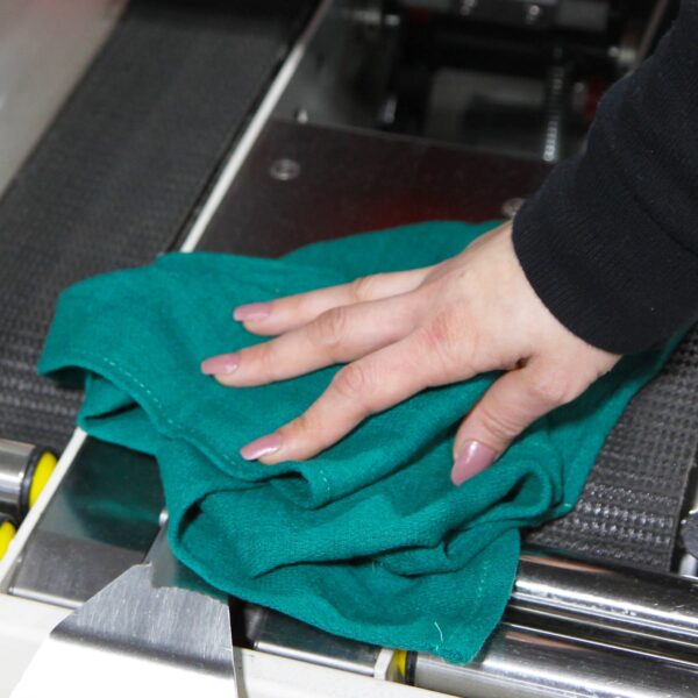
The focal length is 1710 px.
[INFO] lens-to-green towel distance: 66.8 centimetres
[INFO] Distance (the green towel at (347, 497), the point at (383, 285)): 11.7 centimetres
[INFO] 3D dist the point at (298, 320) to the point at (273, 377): 3.8 centimetres
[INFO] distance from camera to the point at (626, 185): 64.1 centimetres
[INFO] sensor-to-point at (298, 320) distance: 74.9 centimetres
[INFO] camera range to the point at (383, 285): 74.7 centimetres
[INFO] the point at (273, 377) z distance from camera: 72.1 centimetres
